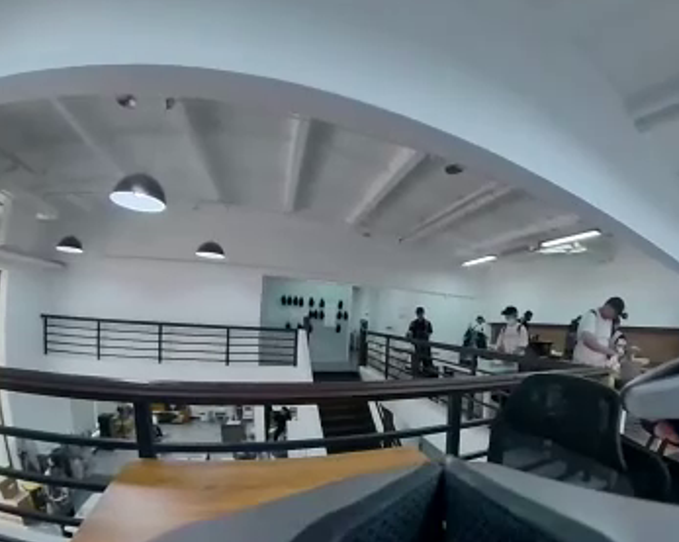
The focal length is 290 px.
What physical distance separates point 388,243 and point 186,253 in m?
4.543

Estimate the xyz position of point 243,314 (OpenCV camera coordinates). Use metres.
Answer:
(-2.122, 0.897, 6.717)

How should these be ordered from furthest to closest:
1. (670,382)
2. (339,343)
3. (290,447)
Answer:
(339,343) > (290,447) > (670,382)

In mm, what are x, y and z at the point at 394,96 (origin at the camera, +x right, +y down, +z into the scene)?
(209, -824, 1323)

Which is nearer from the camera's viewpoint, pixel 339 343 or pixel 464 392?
pixel 464 392

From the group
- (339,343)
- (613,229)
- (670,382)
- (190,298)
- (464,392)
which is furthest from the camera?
(339,343)

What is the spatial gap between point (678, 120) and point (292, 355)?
7.774m

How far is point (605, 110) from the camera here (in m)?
1.941

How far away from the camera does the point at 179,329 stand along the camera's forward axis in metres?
6.284

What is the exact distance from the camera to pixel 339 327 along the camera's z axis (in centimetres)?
756.1

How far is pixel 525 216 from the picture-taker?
16.511 feet

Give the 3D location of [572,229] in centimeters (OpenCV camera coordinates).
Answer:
(435.1, -98.9, 454.3)

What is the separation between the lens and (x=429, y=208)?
5962mm

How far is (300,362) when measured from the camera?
6.143 meters

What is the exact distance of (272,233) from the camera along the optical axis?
690.8cm

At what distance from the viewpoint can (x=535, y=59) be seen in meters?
1.728

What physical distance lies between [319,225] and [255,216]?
143.9 cm

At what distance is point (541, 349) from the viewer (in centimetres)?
265.9

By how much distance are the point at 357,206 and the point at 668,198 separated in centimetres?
564.0

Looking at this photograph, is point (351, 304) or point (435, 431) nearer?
point (435, 431)

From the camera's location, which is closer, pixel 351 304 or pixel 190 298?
pixel 190 298

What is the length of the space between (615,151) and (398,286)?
5.768m

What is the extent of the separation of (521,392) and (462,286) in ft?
23.102
